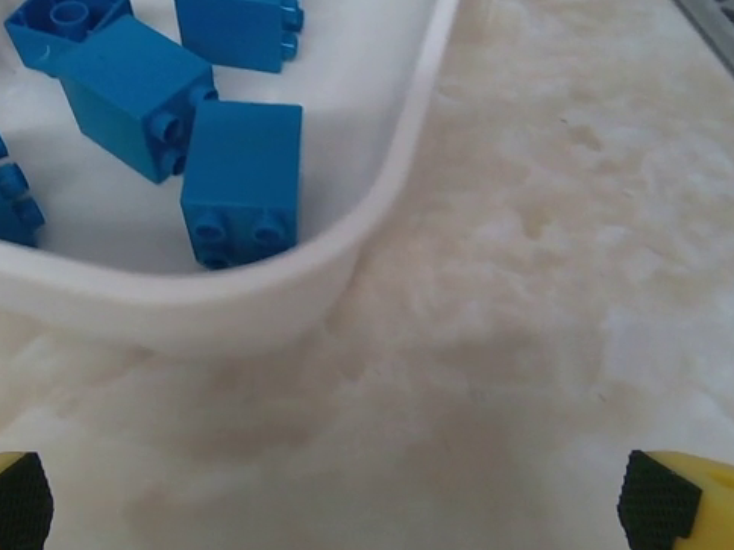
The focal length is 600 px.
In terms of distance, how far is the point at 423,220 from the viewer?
204 millimetres

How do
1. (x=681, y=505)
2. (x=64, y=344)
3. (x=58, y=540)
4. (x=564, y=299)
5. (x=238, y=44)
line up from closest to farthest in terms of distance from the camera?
(x=681, y=505), (x=58, y=540), (x=64, y=344), (x=564, y=299), (x=238, y=44)

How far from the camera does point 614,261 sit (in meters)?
0.204

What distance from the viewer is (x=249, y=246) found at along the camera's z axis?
0.565ft

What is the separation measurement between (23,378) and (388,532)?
0.109 m

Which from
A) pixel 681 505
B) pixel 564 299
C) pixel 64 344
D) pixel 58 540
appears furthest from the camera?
pixel 564 299

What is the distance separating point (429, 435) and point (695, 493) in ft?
0.305

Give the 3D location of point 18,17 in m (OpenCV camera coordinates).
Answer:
(-0.122, -0.091, 0.199)

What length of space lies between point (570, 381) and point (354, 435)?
67 millimetres

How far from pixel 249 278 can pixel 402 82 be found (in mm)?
145

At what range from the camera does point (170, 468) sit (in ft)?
0.510

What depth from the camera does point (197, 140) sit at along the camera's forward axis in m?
0.168

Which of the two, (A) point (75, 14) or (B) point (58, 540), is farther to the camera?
(A) point (75, 14)

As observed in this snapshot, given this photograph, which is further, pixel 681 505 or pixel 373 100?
pixel 373 100

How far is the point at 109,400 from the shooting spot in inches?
6.40

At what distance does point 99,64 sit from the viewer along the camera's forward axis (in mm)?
180

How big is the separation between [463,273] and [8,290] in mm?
130

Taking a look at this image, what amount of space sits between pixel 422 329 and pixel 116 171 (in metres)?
0.116

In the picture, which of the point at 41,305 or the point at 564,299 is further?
the point at 564,299

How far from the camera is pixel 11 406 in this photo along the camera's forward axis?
159 millimetres

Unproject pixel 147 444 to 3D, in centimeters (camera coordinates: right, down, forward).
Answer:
(-5.9, 4.6, 15.8)

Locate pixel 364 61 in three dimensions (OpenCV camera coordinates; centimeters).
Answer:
(-0.1, -8.6, 23.6)

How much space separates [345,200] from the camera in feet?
0.660
